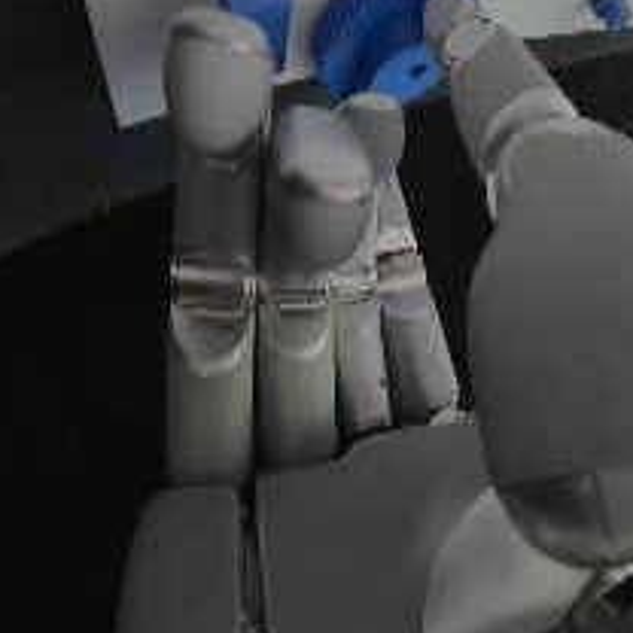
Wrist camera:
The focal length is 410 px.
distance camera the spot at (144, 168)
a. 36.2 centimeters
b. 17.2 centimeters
b. 17.2 centimeters
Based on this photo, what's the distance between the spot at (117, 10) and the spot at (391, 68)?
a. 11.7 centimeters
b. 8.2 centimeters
b. 8.2 centimeters
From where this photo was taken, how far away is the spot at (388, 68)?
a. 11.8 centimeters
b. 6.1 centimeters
a. 11.8 centimeters
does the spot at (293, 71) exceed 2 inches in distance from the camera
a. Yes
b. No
a. Yes
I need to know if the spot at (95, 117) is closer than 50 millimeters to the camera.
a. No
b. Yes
a. No
